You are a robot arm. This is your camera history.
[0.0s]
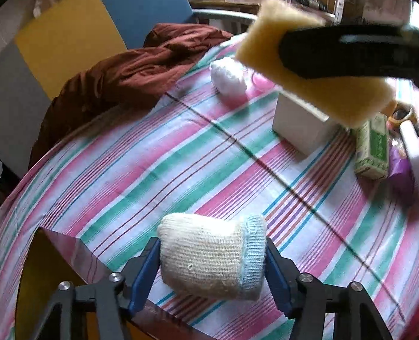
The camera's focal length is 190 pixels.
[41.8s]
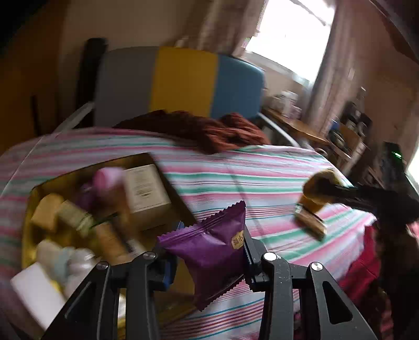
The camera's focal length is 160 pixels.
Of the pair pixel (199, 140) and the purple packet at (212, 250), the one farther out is pixel (199, 140).
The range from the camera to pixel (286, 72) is 116.8 centimetres.
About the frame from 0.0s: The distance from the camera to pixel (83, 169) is 19.0 centimetres.
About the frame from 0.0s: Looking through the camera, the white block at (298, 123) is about 16.3 centimetres away.
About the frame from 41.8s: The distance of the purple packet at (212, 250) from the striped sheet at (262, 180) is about 36.8 centimetres.
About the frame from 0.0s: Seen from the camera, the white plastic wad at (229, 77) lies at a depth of 21.7 centimetres.
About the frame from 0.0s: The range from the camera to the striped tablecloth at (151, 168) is 17.5 centimetres.
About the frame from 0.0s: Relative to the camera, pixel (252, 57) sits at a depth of 7.0 centimetres.
